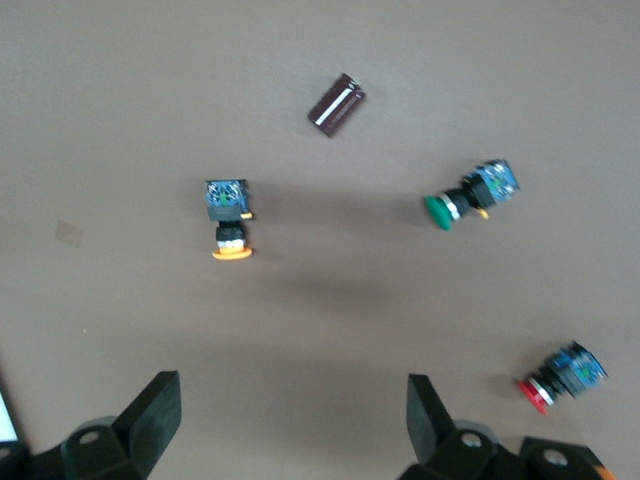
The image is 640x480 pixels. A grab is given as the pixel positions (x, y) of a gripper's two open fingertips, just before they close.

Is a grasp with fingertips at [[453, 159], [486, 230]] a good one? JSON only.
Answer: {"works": true}

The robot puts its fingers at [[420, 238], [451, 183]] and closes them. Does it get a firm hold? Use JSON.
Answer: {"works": false, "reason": "slips"}

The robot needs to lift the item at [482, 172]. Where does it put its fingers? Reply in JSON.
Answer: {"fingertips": [[454, 168], [484, 223]]}

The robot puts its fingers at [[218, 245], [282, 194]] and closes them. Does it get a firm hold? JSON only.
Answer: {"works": false, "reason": "slips"}

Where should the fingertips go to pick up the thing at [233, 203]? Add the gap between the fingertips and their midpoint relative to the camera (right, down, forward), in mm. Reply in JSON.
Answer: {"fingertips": [[202, 198], [258, 196]], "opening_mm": 58, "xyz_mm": [-93, -44, 392]}

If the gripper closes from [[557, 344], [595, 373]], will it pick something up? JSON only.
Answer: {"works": true}

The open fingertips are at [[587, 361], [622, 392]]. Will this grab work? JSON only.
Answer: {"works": false, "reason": "finger_hits_object"}

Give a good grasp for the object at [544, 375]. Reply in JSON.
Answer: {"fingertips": [[518, 394], [591, 348]]}

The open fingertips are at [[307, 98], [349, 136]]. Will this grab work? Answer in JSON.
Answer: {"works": true}

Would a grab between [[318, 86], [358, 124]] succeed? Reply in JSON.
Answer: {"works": true}

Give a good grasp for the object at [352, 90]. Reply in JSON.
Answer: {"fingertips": [[317, 88], [357, 125]]}

